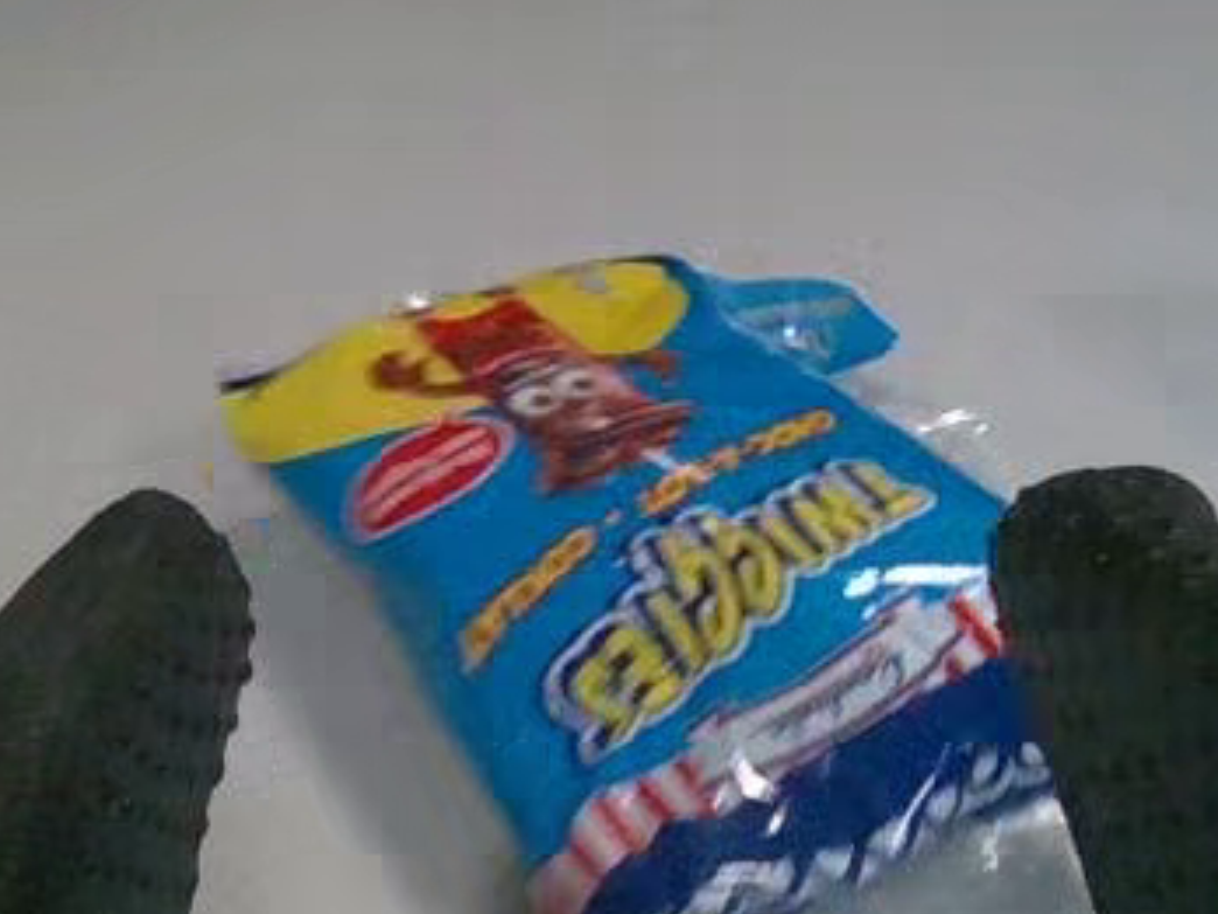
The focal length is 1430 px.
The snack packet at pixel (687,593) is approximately 9.0cm in width.
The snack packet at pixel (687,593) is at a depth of 20.5cm.
